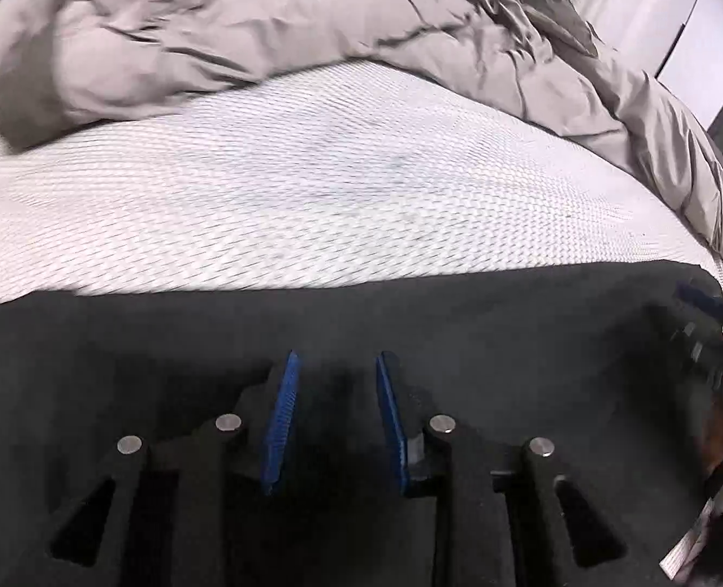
- the crumpled grey duvet near column 185, row 15 range from camera (centimeters): 26.5
- larger camera distance the point at column 138, row 114 or the point at column 382, row 32: point at column 382, row 32
- the white textured mattress near column 266, row 194 depth estimate (centimeters): 24.5
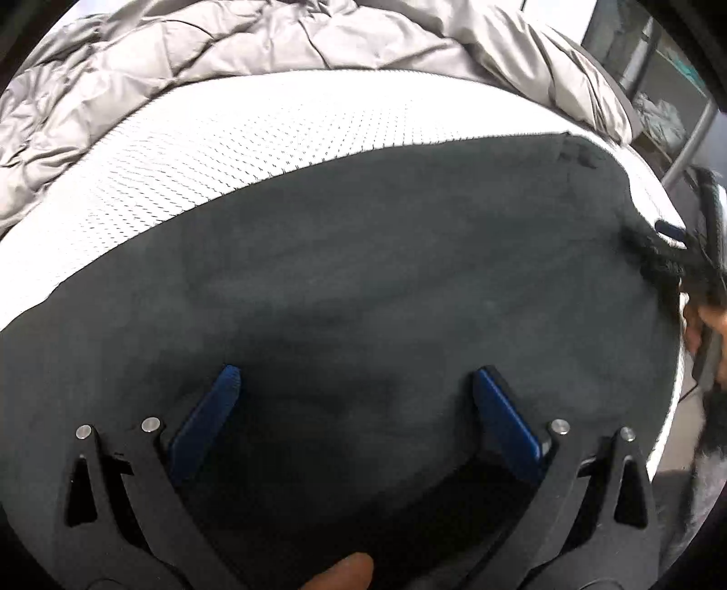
- the point at column 536, row 247 range from camera (centimeters): 16.0
- larger camera distance the point at column 378, row 129 or the point at column 502, row 189: point at column 378, row 129
- the point at column 526, row 383 depth estimate (centimeters): 11.6
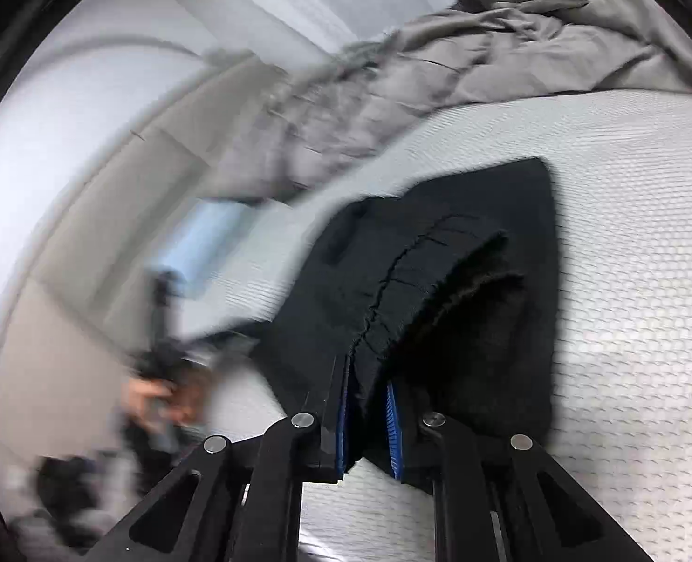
- the point at column 330, row 409 range from camera (centimeters): 8.3
- larger camera distance the point at column 391, row 111 or the point at column 223, row 144: point at column 223, row 144
- the point at column 236, row 105 depth estimate (centimeters): 140.5
